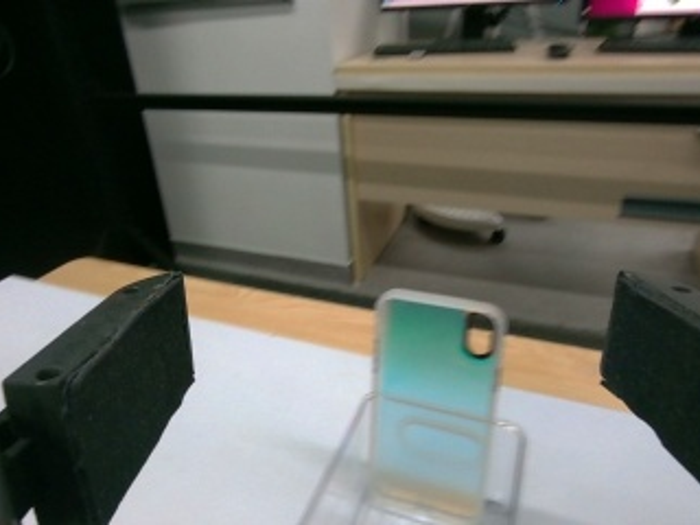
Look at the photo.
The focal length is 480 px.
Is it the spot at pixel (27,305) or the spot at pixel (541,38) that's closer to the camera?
the spot at pixel (27,305)
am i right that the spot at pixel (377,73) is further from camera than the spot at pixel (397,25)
nope
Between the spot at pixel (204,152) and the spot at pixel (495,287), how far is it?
~1.14 m
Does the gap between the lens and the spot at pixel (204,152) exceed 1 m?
yep
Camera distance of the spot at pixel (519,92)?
~1.20 m
